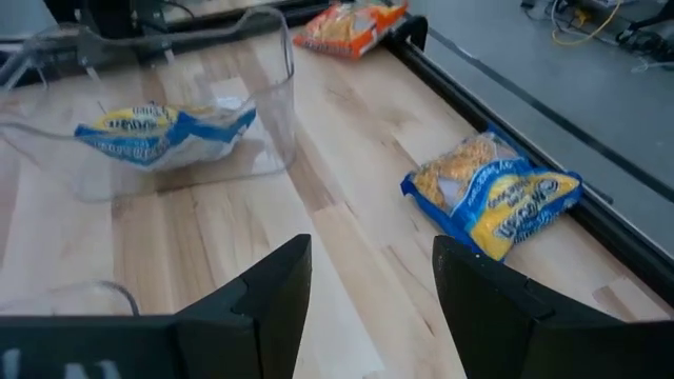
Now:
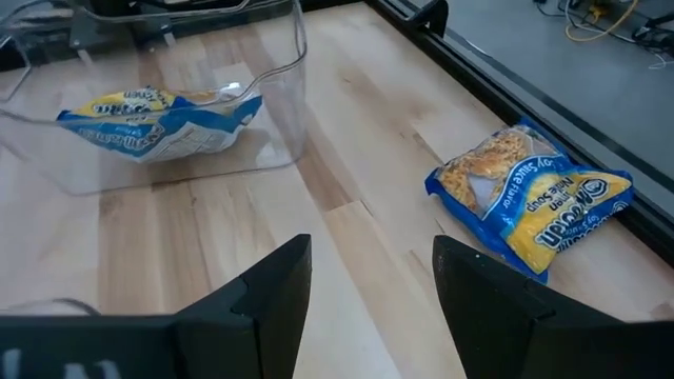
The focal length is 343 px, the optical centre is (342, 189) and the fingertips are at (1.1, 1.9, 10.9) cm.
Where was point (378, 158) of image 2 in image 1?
[360, 164]
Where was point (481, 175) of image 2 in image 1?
[449, 177]
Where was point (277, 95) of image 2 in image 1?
[270, 108]
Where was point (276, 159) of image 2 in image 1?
[269, 166]
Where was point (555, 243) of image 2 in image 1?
[510, 235]
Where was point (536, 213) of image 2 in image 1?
[496, 209]
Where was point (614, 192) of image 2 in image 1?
[564, 190]
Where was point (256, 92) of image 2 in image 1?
[251, 106]
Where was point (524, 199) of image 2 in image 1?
[486, 197]
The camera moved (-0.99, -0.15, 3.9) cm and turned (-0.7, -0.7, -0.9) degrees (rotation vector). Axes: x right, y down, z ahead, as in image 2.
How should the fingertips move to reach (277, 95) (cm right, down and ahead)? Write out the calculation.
In image 1: (270, 108)
Lens distortion: small
With the camera's turn undone = (270, 108) rotated by (0.7, 0.7, 0.9) degrees = (275, 103)
Shift in y = 103 - 95 = 8 px, too small to triangulate
Depth by eye ~ 28.5 cm
Right of the camera = (x - centre x) * depth / focal length = (277 - 342) * 28.5 / 343 = -5.4 cm
Down from the camera = (y - centre y) * depth / focal length = (95 - 189) * 28.5 / 343 = -7.8 cm
Offset = (right, down, depth) - fingertips = (-5.4, -7.8, 28.5) - (1.1, 1.9, 10.9) = (-6.5, -9.7, 17.6) cm
Between the fingers? no
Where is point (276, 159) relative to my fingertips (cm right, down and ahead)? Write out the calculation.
In image 1: (269, 166)
Lens distortion: small
With the camera's turn undone = (269, 166) rotated by (0.7, 0.7, 0.9) degrees = (274, 161)
Shift in x = 274 - 276 = -2 px, too small to triangulate
Depth by eye ~ 33.5 cm
Right of the camera = (x - centre x) * depth / focal length = (276 - 342) * 33.5 / 343 = -6.4 cm
Down from the camera = (y - centre y) * depth / focal length = (159 - 189) * 33.5 / 343 = -2.9 cm
Offset = (right, down, depth) - fingertips = (-6.4, -2.9, 33.5) - (1.1, 1.9, 10.9) = (-7.5, -4.8, 22.6) cm
Between the fingers? no
